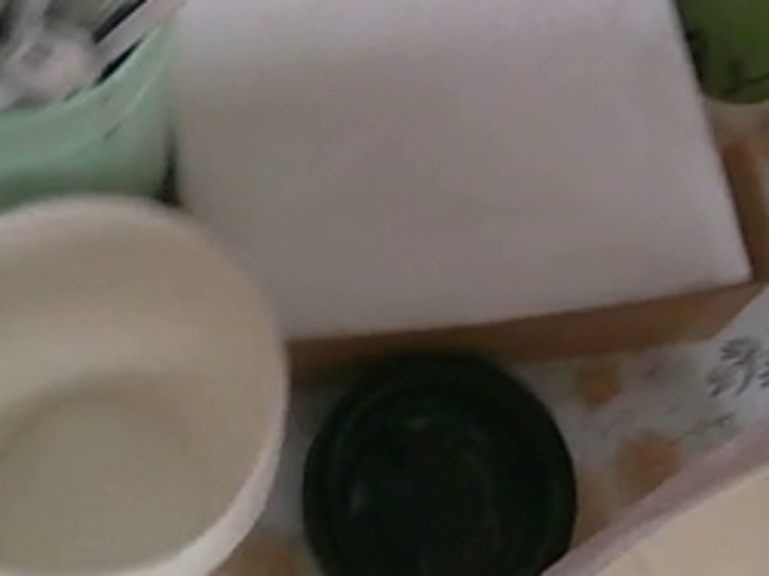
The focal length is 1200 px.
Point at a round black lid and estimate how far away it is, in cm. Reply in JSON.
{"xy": [442, 470], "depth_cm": 40.8}
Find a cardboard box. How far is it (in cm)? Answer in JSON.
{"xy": [700, 314], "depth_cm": 44.5}
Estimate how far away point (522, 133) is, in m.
0.450
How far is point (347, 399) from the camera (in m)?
0.393
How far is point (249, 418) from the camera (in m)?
0.274
